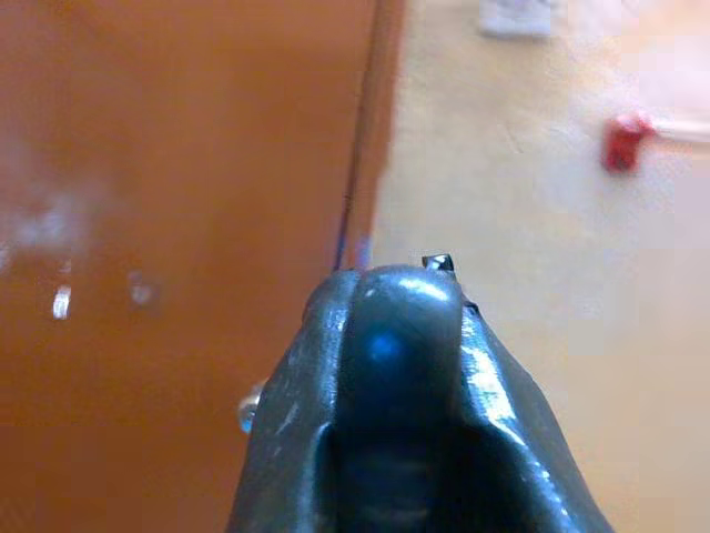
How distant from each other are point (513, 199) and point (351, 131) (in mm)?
227

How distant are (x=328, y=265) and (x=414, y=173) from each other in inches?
6.56

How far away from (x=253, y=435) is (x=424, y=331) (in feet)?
0.090

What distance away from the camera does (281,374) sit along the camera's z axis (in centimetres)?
6.7

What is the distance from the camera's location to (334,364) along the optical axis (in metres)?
0.064

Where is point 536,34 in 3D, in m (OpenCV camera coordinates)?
(0.231, -0.292, 0.593)

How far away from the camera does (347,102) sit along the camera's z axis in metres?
0.595

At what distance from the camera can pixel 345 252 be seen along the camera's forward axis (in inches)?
24.12

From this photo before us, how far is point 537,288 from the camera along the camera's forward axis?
1.866 feet

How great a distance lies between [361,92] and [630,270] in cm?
40.6

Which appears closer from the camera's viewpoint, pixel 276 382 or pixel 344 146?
pixel 276 382

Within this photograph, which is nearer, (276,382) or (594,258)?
(276,382)

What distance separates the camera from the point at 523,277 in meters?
0.572

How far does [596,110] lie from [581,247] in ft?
0.578

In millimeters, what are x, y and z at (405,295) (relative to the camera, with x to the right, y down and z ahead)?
(6, 5, 62)

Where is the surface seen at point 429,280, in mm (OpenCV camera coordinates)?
(10, 3, 64)

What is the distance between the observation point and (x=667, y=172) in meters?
0.563

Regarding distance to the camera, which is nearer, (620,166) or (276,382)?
(276,382)

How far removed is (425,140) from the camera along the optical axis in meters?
0.603

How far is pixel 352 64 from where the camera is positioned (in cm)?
59.6

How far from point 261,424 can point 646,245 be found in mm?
620
